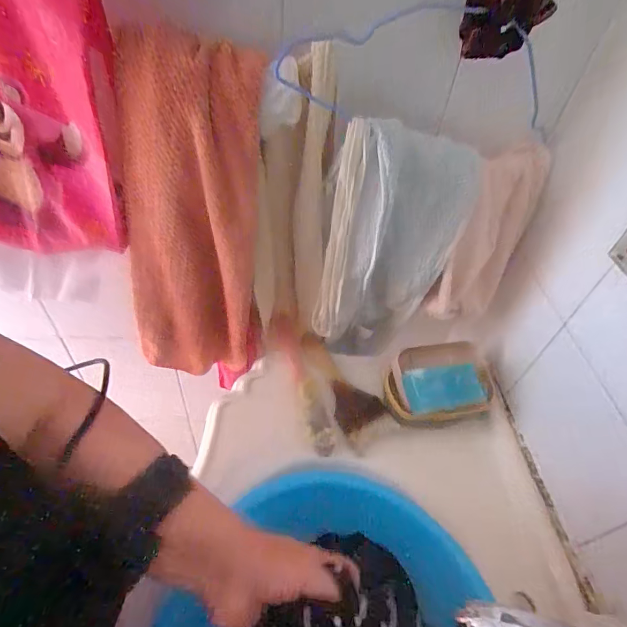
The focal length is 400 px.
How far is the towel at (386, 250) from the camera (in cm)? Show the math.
Opposite edges: (421, 131), (341, 353)
Physical size ≈ 30.1 cm
Apparent size = sqrt((421 - 341)^2 + (353 - 131)^2) = 236 px
Distance from the camera = focal length * physical size / apparent size = 400 * 30.1 / 236 = 51.0 cm
